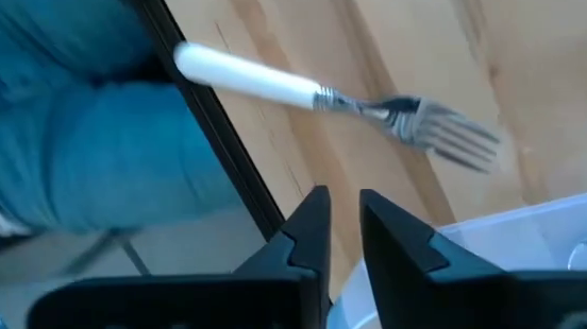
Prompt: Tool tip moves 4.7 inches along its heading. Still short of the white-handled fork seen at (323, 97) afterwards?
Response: nope

